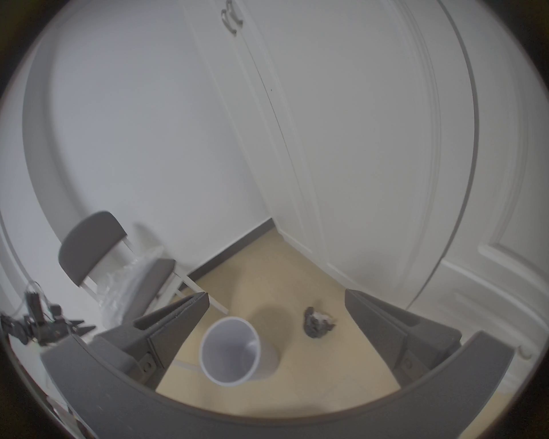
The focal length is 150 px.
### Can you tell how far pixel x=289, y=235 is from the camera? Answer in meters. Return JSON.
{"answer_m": 0.835}

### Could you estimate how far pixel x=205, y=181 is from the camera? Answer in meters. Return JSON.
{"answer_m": 0.847}

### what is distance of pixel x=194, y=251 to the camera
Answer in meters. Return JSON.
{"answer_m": 0.943}

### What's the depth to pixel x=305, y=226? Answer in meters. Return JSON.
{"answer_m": 0.598}

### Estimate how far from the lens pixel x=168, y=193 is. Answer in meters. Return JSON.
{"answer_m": 0.756}

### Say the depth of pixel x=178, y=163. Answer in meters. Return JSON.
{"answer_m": 0.735}

